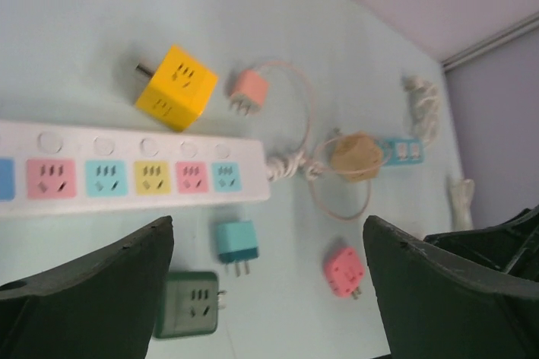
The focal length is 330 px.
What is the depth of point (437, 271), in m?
0.084
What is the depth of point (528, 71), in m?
0.789
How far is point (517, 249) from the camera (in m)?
0.320
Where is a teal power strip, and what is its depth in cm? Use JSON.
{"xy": [406, 147], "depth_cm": 63.1}
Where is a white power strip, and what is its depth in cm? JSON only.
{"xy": [32, 169], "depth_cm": 26.2}
